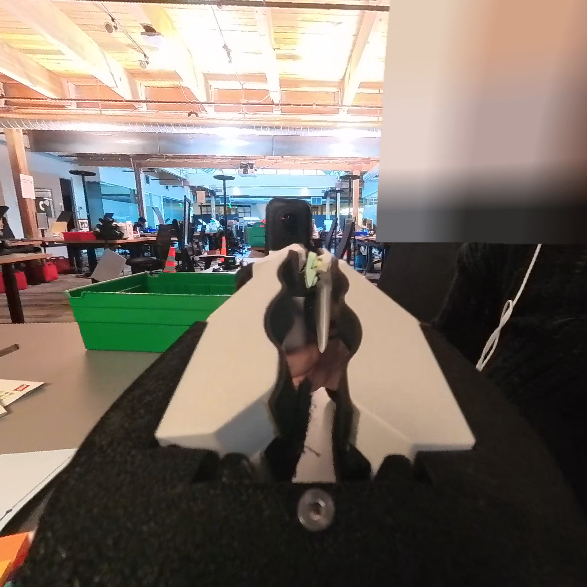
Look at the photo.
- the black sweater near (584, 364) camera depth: 17.6 cm
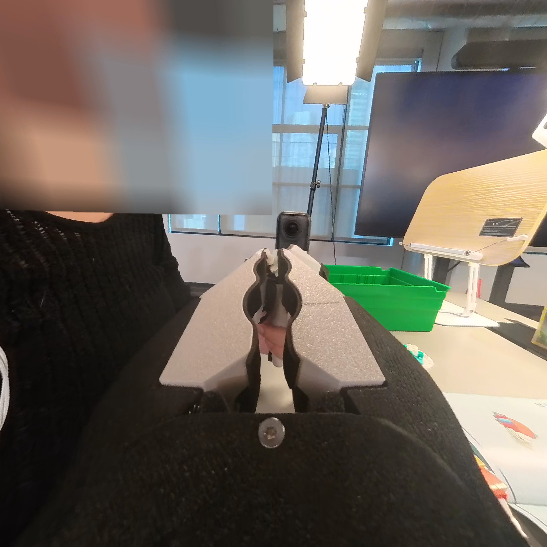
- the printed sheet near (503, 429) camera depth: 24.0 cm
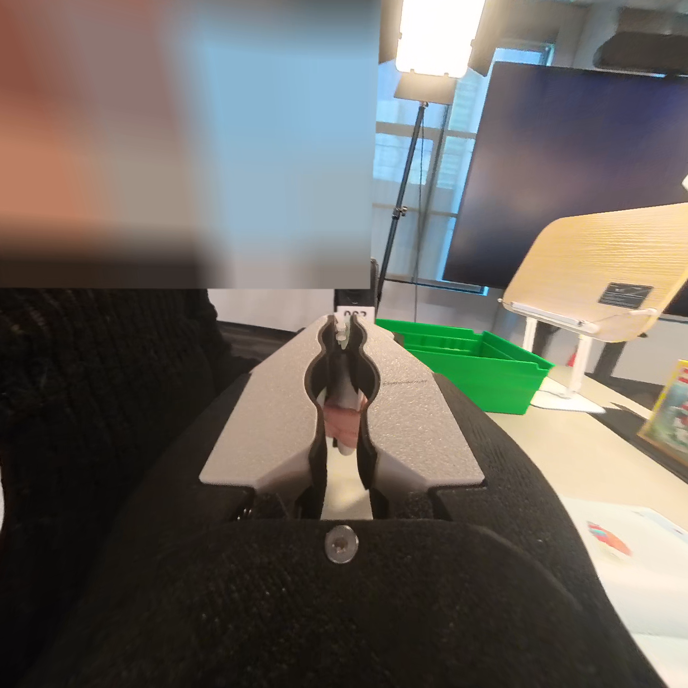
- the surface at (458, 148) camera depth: 268.3 cm
